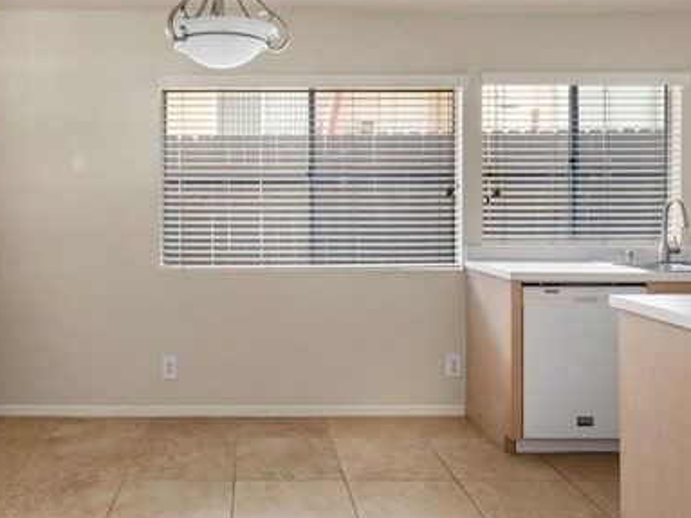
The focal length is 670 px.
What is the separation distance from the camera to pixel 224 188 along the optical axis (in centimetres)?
385

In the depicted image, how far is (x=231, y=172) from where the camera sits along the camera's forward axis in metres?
3.85

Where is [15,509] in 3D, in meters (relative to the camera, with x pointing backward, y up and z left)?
(-2.53, -0.98, 1.29)

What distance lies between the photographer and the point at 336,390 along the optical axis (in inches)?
154

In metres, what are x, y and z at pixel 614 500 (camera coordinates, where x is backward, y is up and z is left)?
(-2.82, -0.98, -1.08)

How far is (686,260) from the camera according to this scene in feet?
13.1

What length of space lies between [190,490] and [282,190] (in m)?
1.78

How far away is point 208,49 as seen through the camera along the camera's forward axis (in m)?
1.98

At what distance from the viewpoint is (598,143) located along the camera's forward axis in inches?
158

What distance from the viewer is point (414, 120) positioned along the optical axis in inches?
156

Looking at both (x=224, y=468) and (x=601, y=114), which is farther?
(x=601, y=114)

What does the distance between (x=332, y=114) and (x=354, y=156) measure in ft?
0.89

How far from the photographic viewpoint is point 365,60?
3871 millimetres

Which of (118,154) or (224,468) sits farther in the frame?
(118,154)

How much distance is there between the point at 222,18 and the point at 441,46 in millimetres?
2257

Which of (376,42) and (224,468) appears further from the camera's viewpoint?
(376,42)

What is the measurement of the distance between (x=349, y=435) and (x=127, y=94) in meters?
2.25

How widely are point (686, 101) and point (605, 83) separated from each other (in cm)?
48

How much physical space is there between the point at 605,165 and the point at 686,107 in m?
0.56

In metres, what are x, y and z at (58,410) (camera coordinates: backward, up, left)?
(-3.74, -0.87, 1.65)

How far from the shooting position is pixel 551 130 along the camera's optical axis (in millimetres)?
3989
